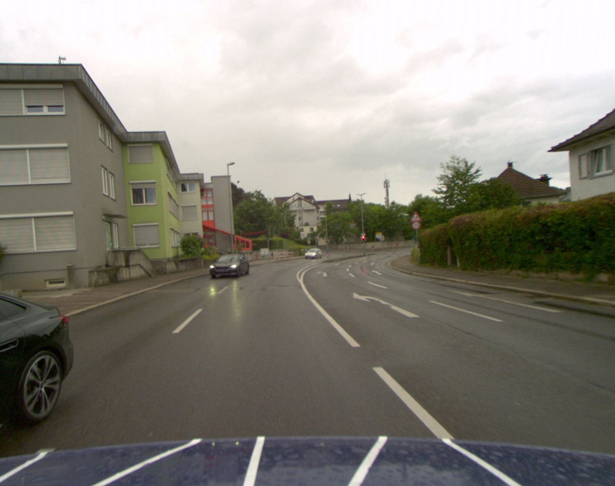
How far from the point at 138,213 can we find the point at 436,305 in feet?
73.9

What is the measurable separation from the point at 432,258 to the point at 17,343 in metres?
25.2

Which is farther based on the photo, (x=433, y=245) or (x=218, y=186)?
(x=218, y=186)

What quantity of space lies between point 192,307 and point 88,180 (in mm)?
10872

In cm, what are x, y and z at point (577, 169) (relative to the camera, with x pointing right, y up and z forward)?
(1397, 381, 2139)

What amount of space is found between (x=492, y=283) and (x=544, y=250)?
6.80 feet

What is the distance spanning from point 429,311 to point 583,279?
6290mm

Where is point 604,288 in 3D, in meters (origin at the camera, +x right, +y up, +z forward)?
(8.60, -1.38, 11.94)

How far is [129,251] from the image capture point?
77.9ft

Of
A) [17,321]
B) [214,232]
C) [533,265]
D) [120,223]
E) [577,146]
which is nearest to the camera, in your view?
[17,321]

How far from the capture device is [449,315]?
9.17m

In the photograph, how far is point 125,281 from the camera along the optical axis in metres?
19.5

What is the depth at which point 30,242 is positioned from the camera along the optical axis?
50.6 ft

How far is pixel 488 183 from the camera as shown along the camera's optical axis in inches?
1221

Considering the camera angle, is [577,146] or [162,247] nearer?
[577,146]

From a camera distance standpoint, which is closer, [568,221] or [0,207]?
[568,221]

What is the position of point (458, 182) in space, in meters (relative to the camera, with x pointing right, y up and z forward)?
(11.60, 4.71, 30.73)

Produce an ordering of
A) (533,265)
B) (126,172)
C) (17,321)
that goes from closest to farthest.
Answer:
(17,321) < (533,265) < (126,172)

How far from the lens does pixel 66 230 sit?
15862 mm

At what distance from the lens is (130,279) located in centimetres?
2016

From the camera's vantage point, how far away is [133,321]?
8.61 metres

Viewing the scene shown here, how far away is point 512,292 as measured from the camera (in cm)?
1267

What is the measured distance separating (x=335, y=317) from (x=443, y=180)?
25651mm
